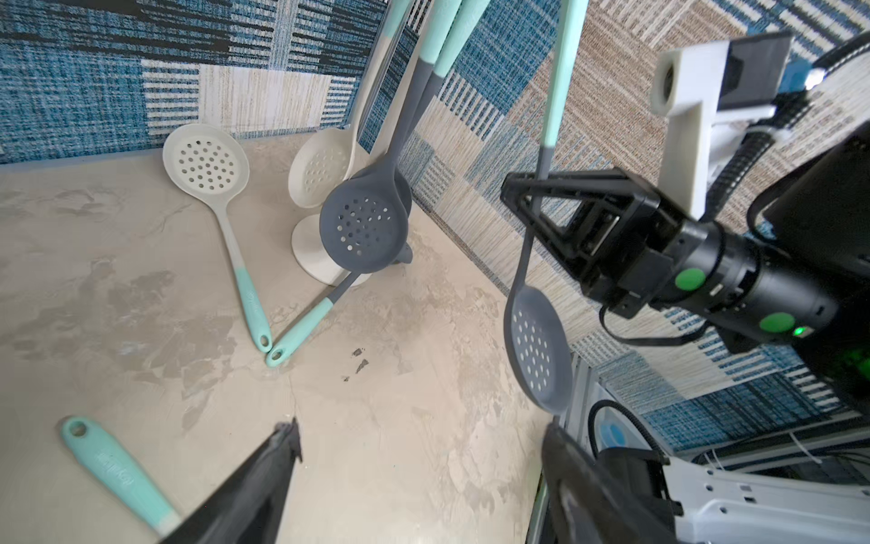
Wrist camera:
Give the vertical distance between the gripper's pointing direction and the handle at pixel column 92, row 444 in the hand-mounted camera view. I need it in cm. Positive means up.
-14.0

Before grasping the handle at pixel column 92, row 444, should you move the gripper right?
no

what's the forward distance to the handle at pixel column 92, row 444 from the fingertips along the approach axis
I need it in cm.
9.2

